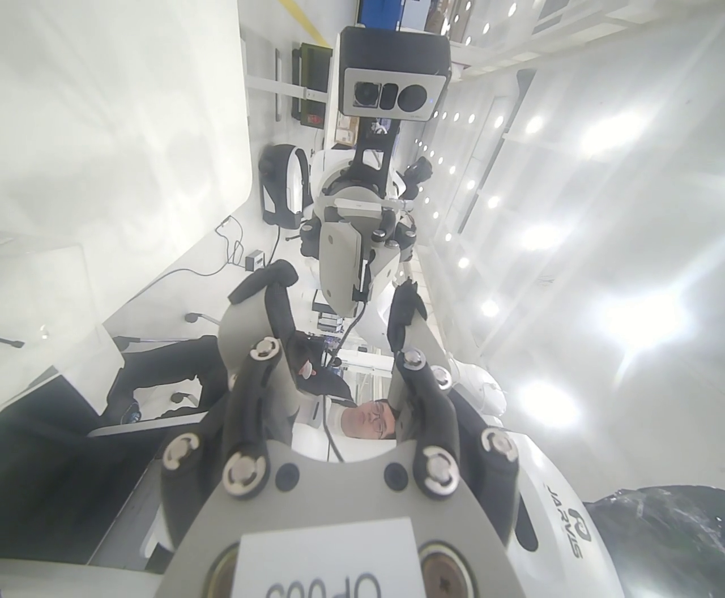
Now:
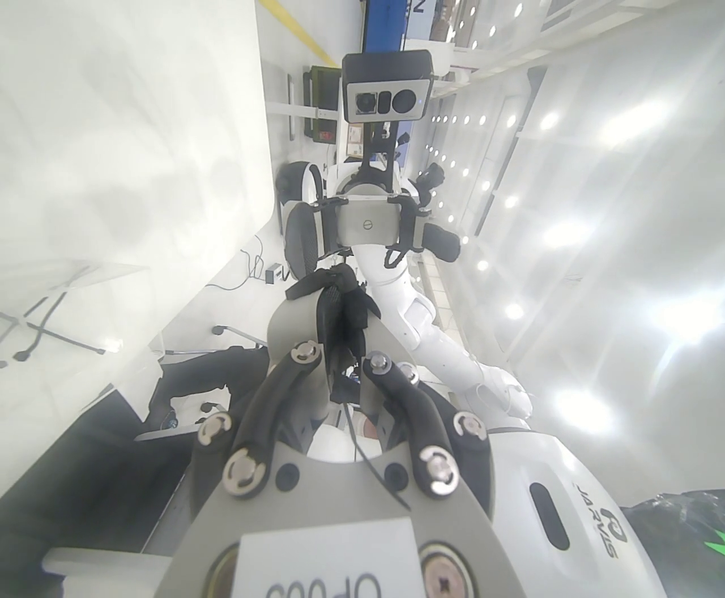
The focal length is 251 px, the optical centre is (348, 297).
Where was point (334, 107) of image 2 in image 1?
[324, 89]
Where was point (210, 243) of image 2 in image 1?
[173, 221]
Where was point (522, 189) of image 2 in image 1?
[505, 190]
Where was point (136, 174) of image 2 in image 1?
[69, 129]
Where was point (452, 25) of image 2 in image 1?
[448, 17]
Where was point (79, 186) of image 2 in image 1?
out of view
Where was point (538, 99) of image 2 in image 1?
[525, 102]
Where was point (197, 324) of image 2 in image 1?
[168, 311]
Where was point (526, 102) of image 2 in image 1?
[514, 103]
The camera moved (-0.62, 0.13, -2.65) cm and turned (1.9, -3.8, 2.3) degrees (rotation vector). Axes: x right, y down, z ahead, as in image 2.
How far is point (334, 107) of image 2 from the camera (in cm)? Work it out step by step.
Same point in image 1: (324, 89)
Lens distortion: small
Without the rotation = (324, 89) rotated by (-1.9, 3.8, -2.3) degrees = (333, 104)
Disparity in y = 104 − 107 = -3 px, too small to triangulate
Depth ≈ 254.8 cm
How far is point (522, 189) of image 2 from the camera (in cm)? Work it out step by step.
Same point in image 1: (505, 190)
Lens distortion: small
Without the rotation = (505, 190) rotated by (-1.9, 3.8, -2.3) degrees = (522, 189)
Disparity in x = 522 − 522 = 0 px, too small to triangulate
Depth ≈ 491.8 cm
